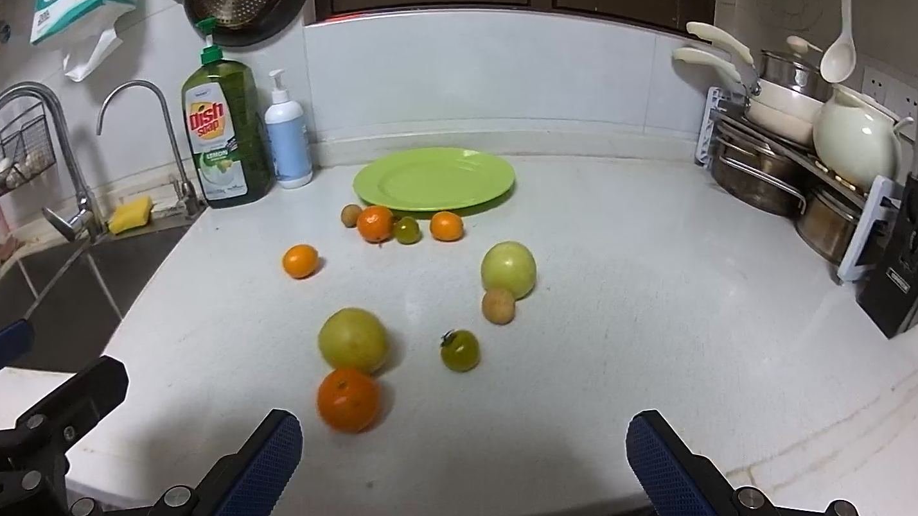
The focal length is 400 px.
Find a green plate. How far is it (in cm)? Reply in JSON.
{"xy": [417, 178], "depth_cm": 56.3}
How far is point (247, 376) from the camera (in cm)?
28.4
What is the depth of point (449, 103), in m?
0.605
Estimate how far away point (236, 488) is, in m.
0.069
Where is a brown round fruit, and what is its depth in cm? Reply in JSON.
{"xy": [499, 303], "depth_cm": 32.1}
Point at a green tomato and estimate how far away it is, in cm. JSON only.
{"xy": [460, 350], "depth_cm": 28.1}
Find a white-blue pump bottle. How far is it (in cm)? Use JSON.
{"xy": [285, 118], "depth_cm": 49.7}
